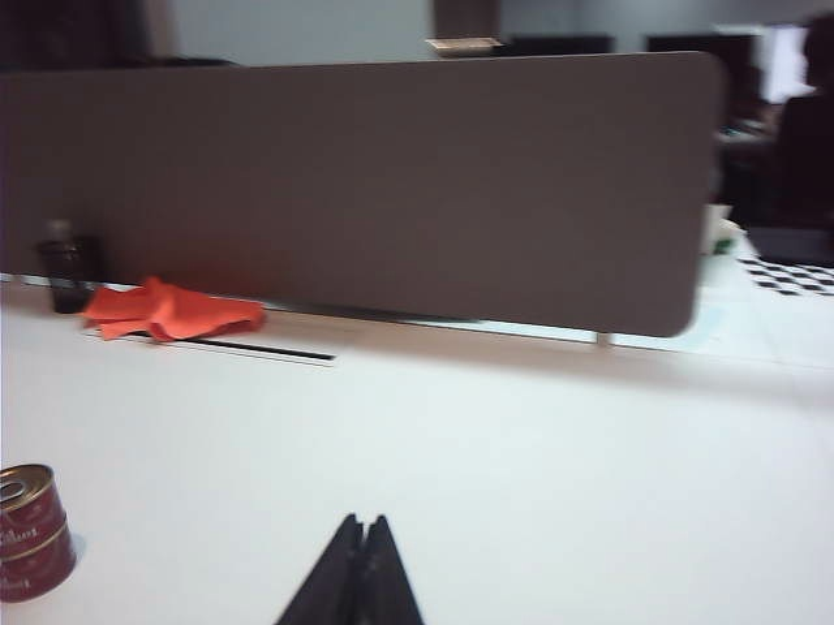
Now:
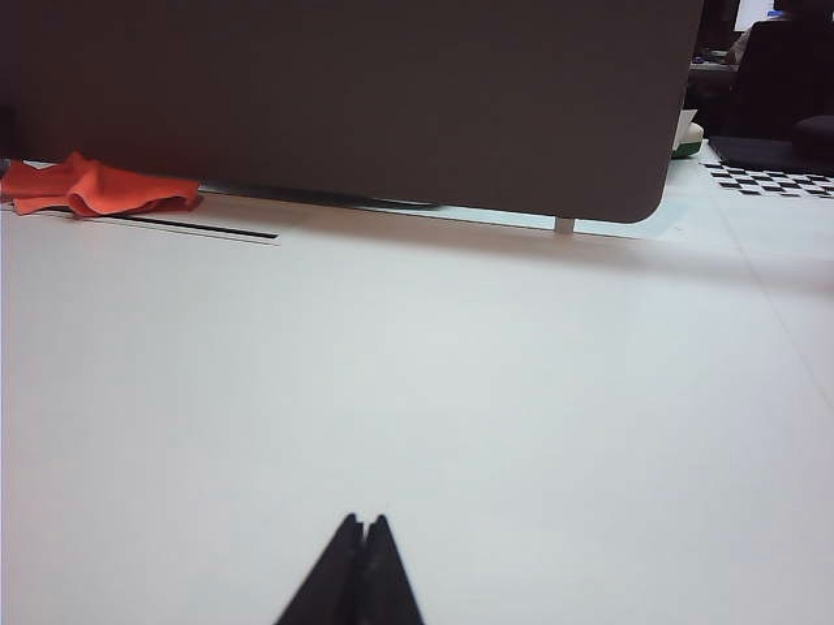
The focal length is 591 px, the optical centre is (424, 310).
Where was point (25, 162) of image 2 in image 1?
[109, 285]
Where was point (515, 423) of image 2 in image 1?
[563, 565]
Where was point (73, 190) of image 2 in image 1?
[152, 316]
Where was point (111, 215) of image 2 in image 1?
[186, 339]
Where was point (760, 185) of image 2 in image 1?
[799, 283]
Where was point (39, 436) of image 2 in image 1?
[136, 579]
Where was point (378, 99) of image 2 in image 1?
[425, 229]
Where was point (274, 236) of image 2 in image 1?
[332, 357]
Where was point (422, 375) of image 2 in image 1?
[474, 511]
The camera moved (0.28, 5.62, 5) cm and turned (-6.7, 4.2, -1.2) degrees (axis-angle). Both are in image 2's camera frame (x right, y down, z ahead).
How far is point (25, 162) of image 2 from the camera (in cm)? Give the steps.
In image 1: (109, 285)
Lens distortion: small
Corrected for the turn = (109, 285) rotated by (6.7, -4.2, 1.2) degrees = (48, 205)
Disparity in y = 205 - 162 = 43 px
Pixels from centre = 205 - 310 = -105 px
Depth = (focal length * move down - pixels from centre * move ahead) / disparity = (591 * 5.62 - (-105) * 5) / 43 = (3321.42 - (-525)) / 43 = 3846.42 / 43 = 89.5 cm
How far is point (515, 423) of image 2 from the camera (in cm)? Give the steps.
In image 1: (563, 565)
Lens distortion: small
Corrected for the turn = (563, 565) rotated by (6.7, -4.2, 1.2) degrees = (509, 486)
Disparity in y = 486 - 423 = 63 px
Pixels from centre = 486 - 310 = 176 px
Depth = (focal length * move down - pixels from centre * move ahead) / disparity = (591 * 5.62 - 176 * 5) / 63 = (3321.42 - 880) / 63 = 2441.42 / 63 = 38.8 cm
